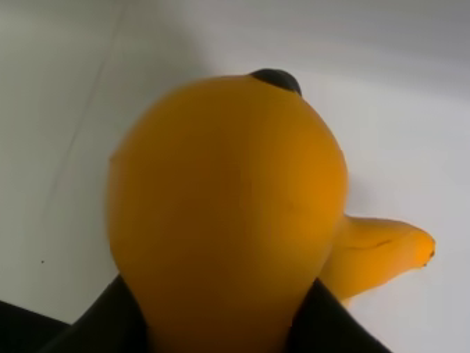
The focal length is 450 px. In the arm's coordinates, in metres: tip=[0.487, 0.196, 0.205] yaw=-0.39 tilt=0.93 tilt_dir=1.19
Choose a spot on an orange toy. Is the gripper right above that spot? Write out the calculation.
Orange toy: pixel (227, 217)
Where the gripper would land: (190, 301)
Offset right in the picture ≈ 0.008 m
Offset up in the picture ≈ 0.011 m
Picture right, in the arm's axes = (cos(yaw), sin(yaw)) = (cos(-0.39), sin(-0.39)) = (0.925, -0.380)
Picture up, in the arm's axes = (-sin(yaw), cos(yaw)) = (0.380, 0.925)
Move = offset right · picture right + offset up · picture up = 0.008 · (0.925, -0.380) + 0.011 · (0.380, 0.925) = (0.012, 0.007) m
New position = tip + move = (0.487, 0.196) + (0.012, 0.007) = (0.499, 0.203) m
Distance to move = √(0.012² + 0.007²) = 0.014 m
Lined up (within 0.02 m)? 0.014 < 0.02, so yes
